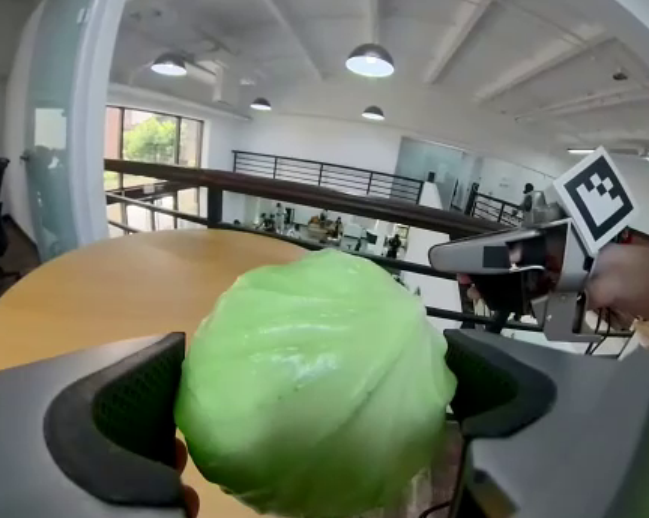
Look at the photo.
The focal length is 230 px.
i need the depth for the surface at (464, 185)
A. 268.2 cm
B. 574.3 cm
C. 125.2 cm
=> B. 574.3 cm
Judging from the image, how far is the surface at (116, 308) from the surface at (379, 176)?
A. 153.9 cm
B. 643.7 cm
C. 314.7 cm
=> B. 643.7 cm
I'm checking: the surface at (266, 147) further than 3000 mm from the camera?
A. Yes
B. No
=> A. Yes
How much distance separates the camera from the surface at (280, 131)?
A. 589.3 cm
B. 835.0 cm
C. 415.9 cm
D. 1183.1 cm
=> A. 589.3 cm
